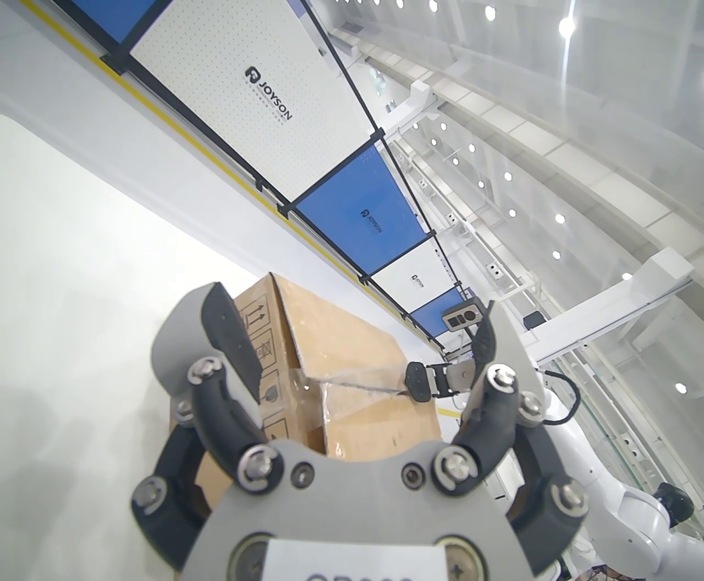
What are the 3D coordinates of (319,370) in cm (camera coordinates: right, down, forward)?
(-3.4, 6.9, 22.6)

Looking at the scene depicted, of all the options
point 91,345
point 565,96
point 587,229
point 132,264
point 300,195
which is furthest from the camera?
point 587,229

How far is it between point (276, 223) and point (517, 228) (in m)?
6.357

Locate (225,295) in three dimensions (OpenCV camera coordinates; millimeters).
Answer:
(-53, 2, 103)

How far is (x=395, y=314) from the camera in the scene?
413.6 centimetres

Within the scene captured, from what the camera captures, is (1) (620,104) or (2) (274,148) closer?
(2) (274,148)

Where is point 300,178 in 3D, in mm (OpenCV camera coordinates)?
(-542, -1019, 2371)

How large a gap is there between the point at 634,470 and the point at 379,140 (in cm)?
770.7

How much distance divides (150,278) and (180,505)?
1.143 feet

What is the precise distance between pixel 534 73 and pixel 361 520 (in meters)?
6.807

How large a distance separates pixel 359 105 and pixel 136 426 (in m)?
2.424

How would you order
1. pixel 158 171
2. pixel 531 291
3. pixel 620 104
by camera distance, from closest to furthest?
pixel 158 171
pixel 620 104
pixel 531 291

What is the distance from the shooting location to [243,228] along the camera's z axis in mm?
1828

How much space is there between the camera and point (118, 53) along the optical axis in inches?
56.71

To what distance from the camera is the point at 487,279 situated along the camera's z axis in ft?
21.322

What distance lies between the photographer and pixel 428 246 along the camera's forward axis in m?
3.419

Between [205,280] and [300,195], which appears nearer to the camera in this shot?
[205,280]

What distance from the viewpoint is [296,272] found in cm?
214.4

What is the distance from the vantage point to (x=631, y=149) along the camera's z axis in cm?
381.4

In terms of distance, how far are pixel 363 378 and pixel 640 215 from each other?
6.065 meters

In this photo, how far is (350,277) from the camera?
3.234 meters

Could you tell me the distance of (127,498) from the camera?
19.7cm

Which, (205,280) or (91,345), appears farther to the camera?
(205,280)
